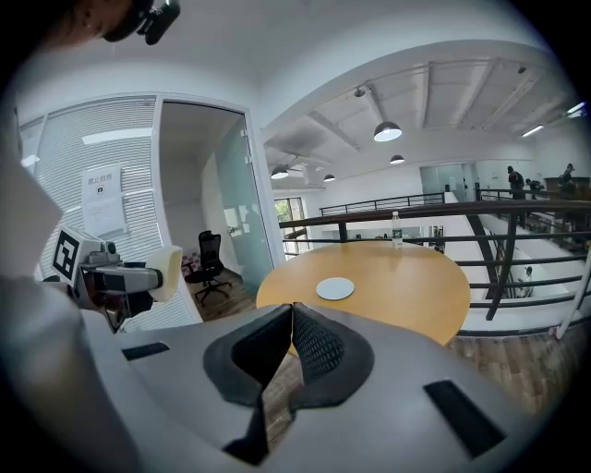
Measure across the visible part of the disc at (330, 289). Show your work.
Actual size ≈ 15.5 cm
Opposite edges: (316, 289), (354, 289)
Size in the image = 354 - 316 = 38 px
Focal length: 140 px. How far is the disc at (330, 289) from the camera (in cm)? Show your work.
Depth = focal length * actual size / size in the image = 140 * 15.5 / 38 = 57.1 cm
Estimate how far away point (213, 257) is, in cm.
222.3
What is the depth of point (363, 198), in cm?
596.7
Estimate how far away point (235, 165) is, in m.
1.61
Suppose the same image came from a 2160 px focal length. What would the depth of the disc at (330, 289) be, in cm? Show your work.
Depth = focal length * actual size / size in the image = 2160 * 15.5 / 38 = 881.1 cm
